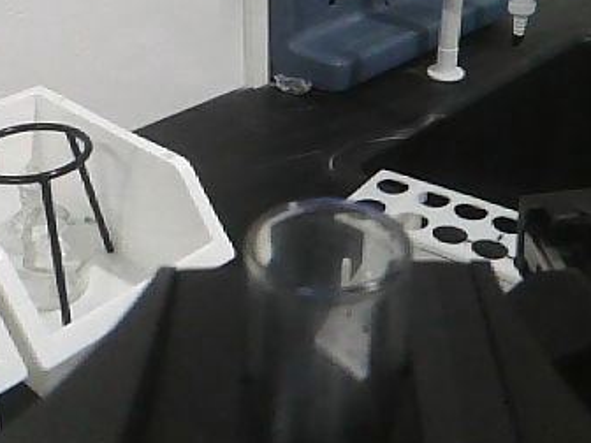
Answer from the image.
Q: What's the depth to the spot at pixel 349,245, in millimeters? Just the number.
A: 103
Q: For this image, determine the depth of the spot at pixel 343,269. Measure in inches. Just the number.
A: 3.9
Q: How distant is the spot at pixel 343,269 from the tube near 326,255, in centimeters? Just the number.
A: 0.3
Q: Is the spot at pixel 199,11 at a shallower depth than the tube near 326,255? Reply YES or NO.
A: NO.
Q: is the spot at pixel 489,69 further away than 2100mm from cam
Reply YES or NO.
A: NO.
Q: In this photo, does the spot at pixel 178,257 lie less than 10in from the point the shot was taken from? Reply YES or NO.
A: NO.
